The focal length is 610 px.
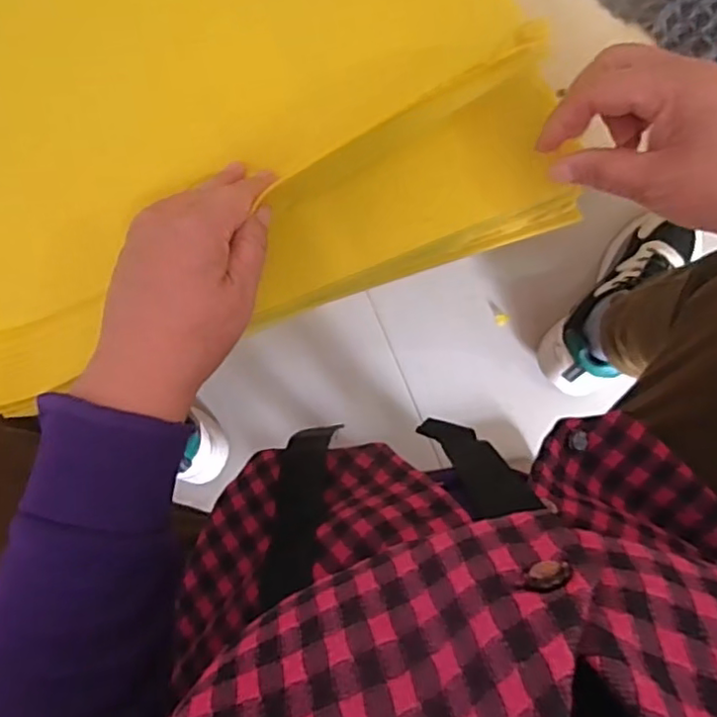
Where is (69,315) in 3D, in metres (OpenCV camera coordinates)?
(-0.172, -0.027, 0.350)

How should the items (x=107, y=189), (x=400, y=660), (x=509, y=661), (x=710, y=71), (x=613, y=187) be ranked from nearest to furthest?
(x=509, y=661), (x=400, y=660), (x=710, y=71), (x=613, y=187), (x=107, y=189)

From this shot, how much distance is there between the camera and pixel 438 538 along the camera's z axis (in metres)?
0.25

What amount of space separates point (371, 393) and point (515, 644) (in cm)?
63.4

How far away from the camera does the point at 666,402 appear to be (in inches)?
16.78

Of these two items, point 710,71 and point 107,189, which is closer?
point 710,71

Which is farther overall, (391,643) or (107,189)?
(107,189)

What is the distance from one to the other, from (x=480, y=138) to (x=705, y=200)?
115 millimetres

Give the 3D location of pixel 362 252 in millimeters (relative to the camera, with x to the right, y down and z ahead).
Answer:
(1, -64, 352)

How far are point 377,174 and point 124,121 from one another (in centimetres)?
16.3

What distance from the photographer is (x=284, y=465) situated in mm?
421

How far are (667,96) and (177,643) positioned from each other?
1.254 ft

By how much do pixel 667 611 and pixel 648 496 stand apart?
7.45 inches

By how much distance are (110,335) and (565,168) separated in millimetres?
241

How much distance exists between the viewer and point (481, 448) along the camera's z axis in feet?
1.43

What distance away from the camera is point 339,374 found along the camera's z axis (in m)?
0.83

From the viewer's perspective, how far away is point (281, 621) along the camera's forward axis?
0.24 metres

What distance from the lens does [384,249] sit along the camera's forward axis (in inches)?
13.87

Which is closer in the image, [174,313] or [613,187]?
[174,313]

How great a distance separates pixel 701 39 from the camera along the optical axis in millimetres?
383

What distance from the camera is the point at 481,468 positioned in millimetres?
405

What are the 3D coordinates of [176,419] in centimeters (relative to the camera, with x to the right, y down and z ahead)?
(-8.5, 2.6, 28.0)

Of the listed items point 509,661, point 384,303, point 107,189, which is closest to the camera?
point 509,661
